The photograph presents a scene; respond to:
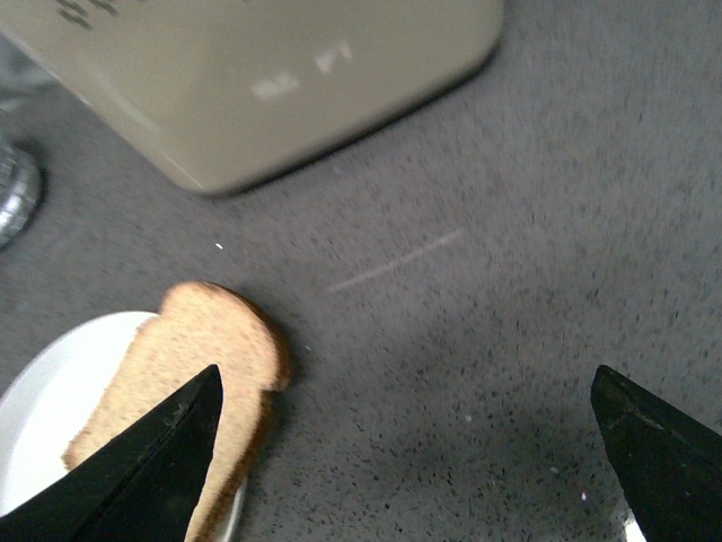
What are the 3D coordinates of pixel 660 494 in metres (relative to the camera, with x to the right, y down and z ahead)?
(0.054, 0.039, 0.081)

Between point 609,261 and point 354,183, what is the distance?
15.5 centimetres

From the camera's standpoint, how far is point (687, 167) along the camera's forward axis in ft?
0.766

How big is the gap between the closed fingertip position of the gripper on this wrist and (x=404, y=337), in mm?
145

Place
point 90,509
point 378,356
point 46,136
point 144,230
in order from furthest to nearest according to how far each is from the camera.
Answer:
1. point 46,136
2. point 144,230
3. point 378,356
4. point 90,509

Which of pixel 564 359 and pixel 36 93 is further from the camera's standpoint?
pixel 36 93

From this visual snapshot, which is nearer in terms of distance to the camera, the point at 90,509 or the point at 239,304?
the point at 90,509

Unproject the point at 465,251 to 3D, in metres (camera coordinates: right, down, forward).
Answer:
(0.058, -0.014, 0.252)

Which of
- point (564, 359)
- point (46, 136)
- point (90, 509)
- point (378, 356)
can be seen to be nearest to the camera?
point (90, 509)

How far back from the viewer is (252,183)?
0.990 feet

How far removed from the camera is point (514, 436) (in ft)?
0.690

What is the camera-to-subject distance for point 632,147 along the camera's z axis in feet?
0.810

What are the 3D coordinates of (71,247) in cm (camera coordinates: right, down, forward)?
(-22.6, -2.2, 34.7)

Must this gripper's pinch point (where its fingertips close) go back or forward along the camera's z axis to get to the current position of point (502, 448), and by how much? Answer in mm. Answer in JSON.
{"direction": "forward", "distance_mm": 109}

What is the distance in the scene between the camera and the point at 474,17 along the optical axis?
0.810 feet

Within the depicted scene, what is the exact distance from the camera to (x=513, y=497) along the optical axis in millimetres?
201

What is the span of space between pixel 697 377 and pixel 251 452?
0.206 meters

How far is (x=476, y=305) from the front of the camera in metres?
0.239

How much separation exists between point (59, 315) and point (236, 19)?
9.85 inches

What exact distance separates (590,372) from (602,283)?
0.045 metres

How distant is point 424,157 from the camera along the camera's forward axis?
0.930 ft

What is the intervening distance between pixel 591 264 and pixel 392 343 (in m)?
0.111

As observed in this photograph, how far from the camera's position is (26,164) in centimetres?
36.9

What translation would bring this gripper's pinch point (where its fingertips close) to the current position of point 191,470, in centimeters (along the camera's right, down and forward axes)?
(-4.0, 1.5, -1.5)

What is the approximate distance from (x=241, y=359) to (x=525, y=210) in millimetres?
173

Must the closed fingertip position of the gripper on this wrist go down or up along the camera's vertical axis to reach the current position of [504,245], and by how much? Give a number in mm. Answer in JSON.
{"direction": "up", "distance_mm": 39}

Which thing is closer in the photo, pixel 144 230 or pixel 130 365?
pixel 130 365
